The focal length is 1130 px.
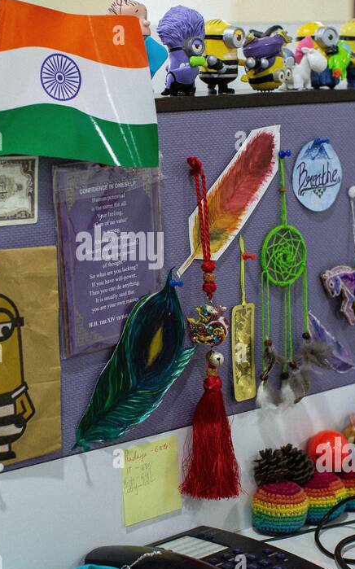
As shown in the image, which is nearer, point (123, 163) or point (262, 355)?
point (123, 163)

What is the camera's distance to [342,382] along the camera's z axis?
131 cm

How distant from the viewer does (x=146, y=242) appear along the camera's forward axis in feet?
3.52

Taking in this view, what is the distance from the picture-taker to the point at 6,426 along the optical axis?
0.97 meters

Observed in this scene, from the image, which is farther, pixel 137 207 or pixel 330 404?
pixel 330 404

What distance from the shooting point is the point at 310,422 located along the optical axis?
127 cm

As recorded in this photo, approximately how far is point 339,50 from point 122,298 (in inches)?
17.1

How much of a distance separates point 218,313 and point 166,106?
21 centimetres

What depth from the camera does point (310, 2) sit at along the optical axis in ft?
10.8

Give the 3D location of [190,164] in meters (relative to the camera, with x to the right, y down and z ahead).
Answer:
(0.01, -0.12, 1.11)

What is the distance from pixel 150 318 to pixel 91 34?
271 mm

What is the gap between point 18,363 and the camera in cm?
97

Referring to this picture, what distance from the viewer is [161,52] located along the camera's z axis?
1087 millimetres

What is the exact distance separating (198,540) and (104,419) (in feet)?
0.53

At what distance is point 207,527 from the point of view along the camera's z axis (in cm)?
114

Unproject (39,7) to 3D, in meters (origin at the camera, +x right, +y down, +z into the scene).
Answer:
(-0.12, -0.24, 0.96)

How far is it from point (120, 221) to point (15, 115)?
159 millimetres

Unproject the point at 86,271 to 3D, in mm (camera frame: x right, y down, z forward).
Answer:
(-83, -12, 1023)

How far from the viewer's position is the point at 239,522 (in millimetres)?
1195

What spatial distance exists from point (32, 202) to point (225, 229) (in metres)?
0.25
